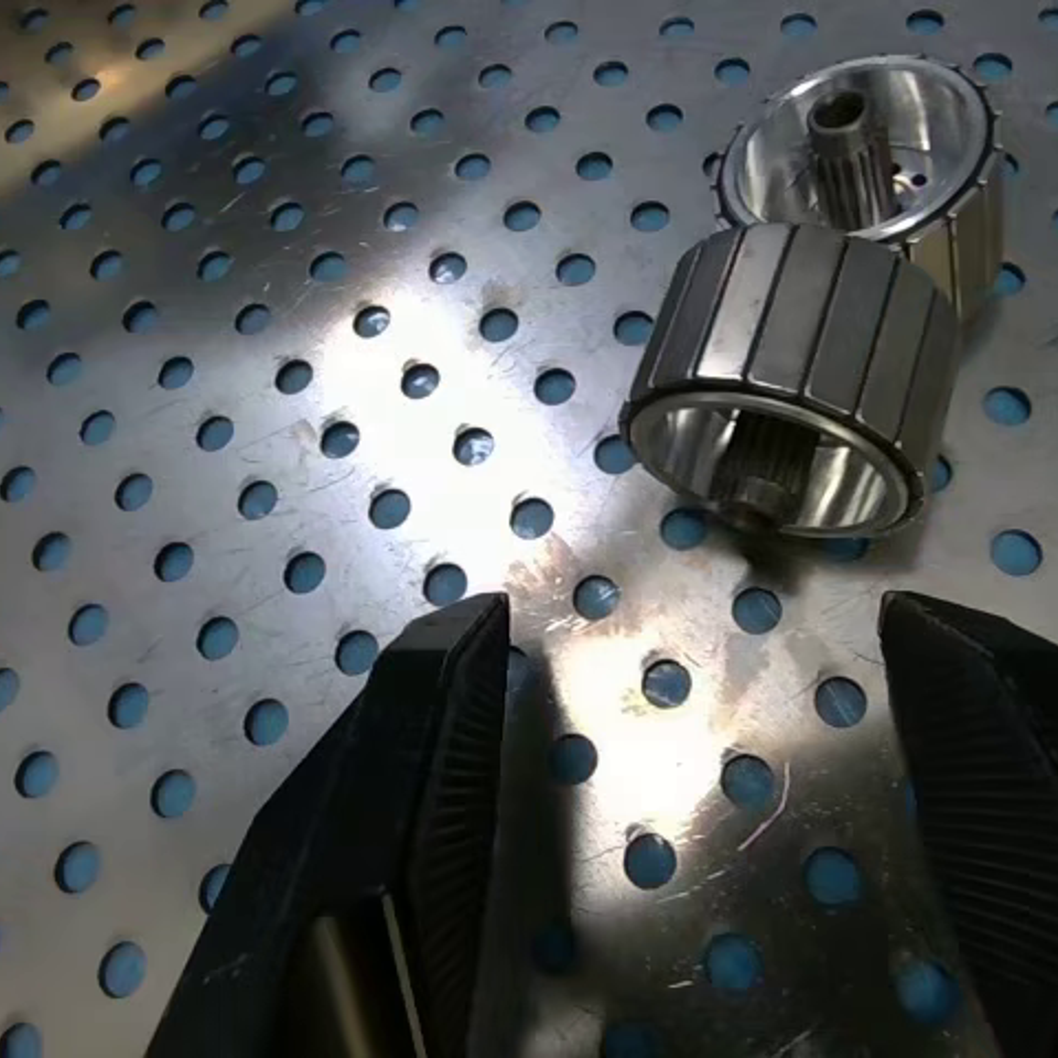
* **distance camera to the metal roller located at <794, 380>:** 3.3 inches
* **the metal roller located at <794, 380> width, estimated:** 1.3 inches
